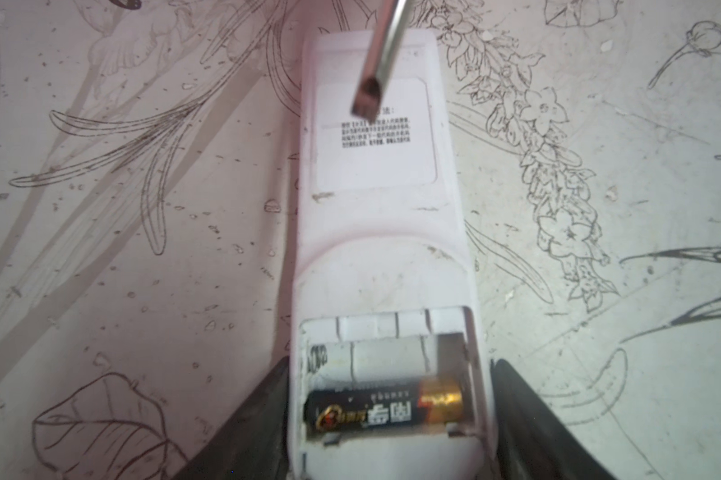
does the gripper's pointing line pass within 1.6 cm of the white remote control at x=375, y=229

No.

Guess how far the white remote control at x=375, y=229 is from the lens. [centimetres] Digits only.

9.5

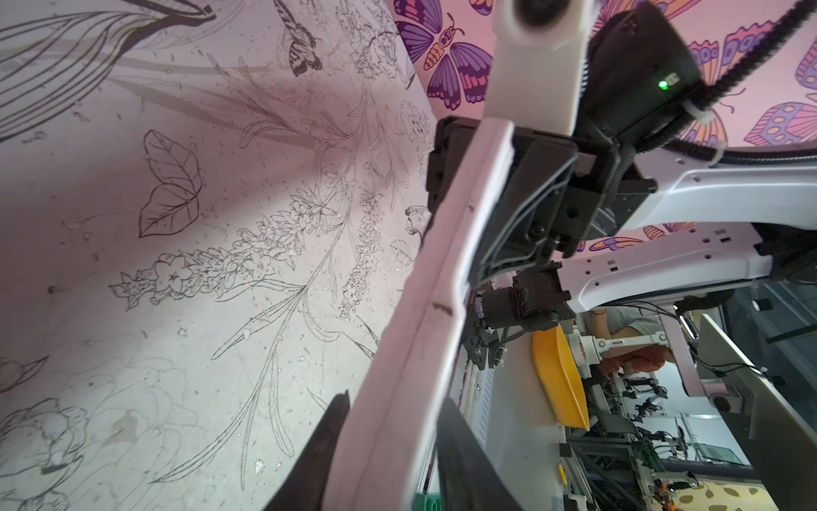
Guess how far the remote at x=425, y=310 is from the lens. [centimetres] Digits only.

7.6

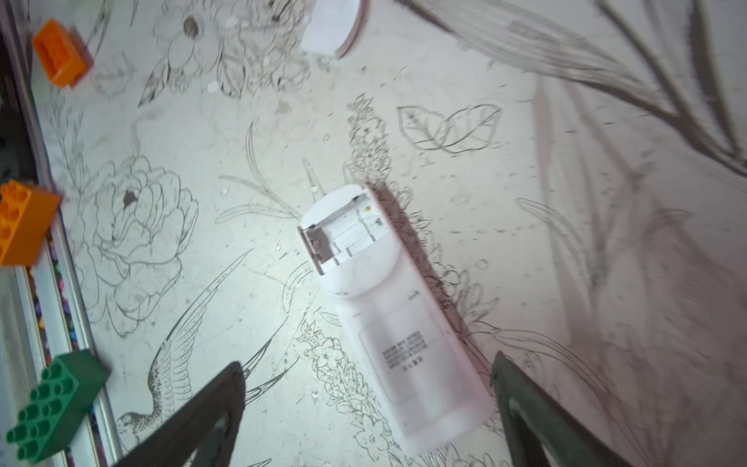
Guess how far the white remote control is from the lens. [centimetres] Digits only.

15.4

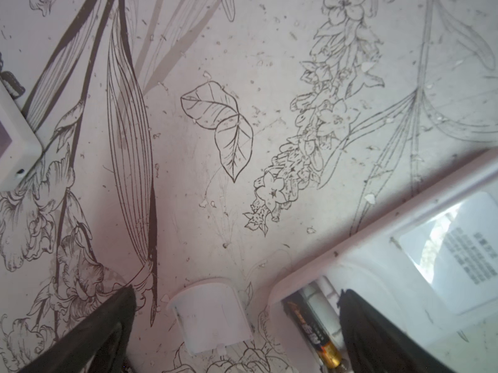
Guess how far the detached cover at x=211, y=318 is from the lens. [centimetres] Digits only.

14.0

